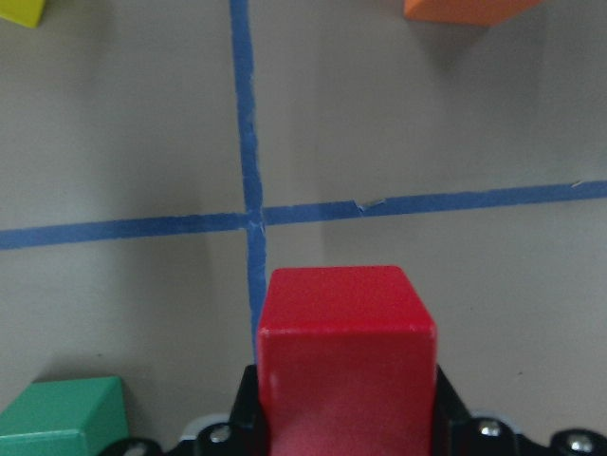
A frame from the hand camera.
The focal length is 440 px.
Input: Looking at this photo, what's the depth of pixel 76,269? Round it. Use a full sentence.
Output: The distance between the camera and pixel 76,269 comes out to 8 inches.
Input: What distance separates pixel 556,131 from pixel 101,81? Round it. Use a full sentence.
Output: Pixel 556,131 and pixel 101,81 sit about 8 inches from each other.
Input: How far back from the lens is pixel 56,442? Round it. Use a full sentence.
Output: From the look of it, pixel 56,442 is 7 inches from the camera.
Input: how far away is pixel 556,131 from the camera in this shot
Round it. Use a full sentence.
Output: The scene depth at pixel 556,131 is 8 inches.
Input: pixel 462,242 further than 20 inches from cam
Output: nope
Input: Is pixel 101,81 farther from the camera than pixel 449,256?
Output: nope
